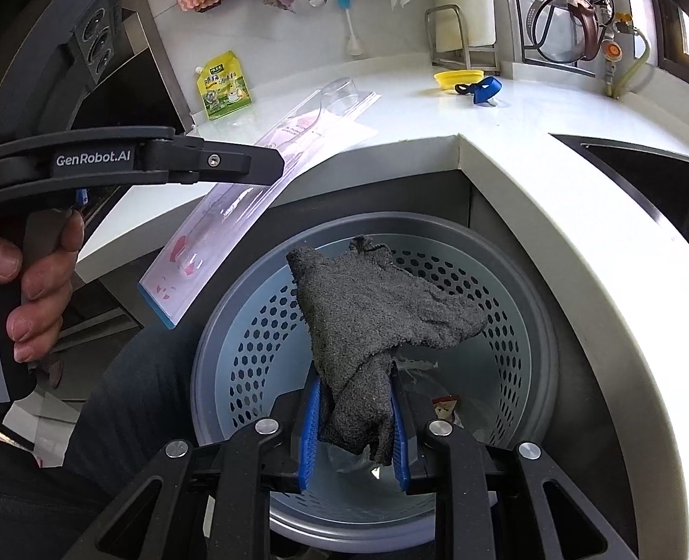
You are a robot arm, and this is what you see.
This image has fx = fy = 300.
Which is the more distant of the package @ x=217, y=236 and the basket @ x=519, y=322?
I think the basket.

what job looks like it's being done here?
throwing away a used rag

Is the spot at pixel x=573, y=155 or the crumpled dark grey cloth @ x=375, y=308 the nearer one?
The crumpled dark grey cloth @ x=375, y=308, I think.

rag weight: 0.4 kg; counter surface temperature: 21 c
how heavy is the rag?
0.4 kg

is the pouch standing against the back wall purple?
no, it's yellow and green

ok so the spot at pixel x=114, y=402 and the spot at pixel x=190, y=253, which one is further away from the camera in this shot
The spot at pixel x=114, y=402, I'd say.

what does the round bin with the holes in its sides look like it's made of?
it looks like it's made of plastic.

